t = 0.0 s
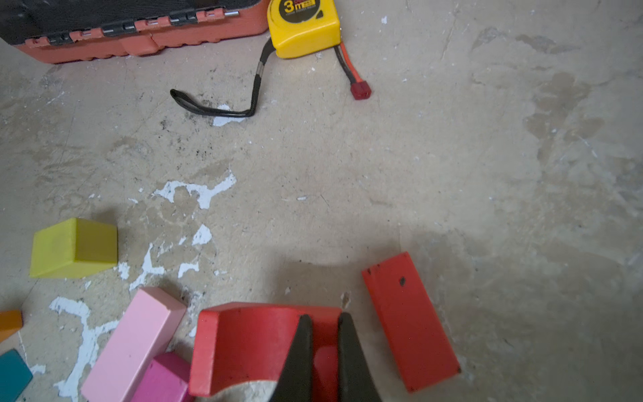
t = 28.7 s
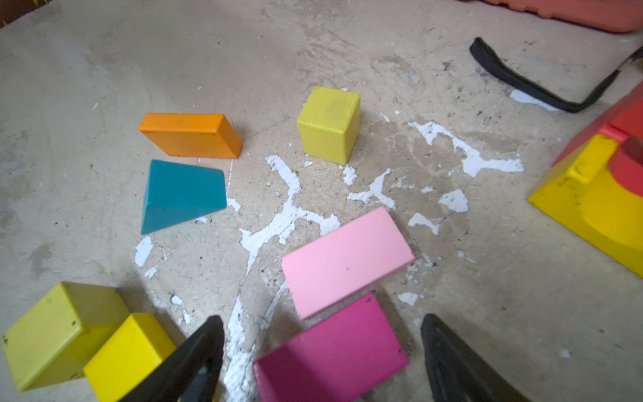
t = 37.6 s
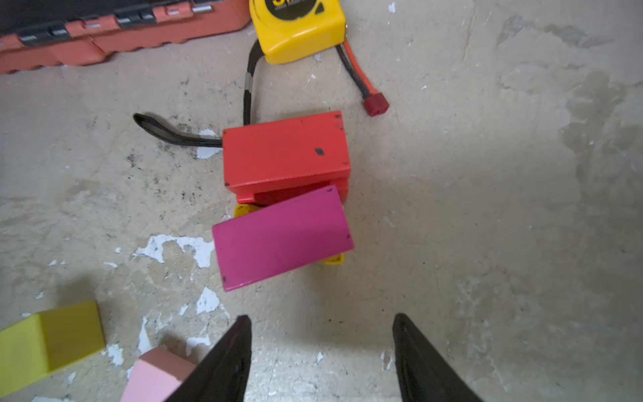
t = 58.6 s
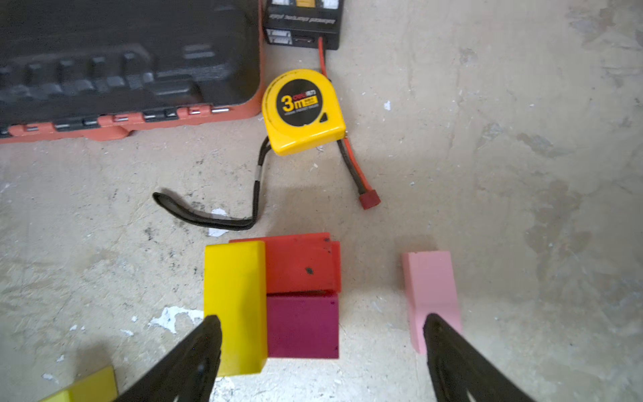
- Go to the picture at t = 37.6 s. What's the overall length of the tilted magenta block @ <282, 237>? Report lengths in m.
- 0.060 m
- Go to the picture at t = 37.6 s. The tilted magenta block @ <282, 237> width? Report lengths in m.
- 0.028 m
